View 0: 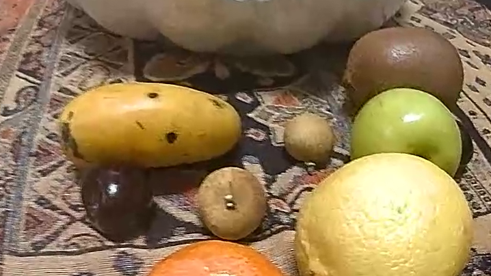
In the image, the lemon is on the right.
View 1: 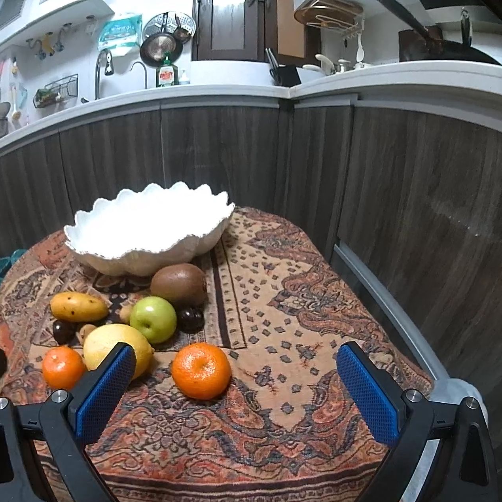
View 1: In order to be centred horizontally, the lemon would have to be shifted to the right.
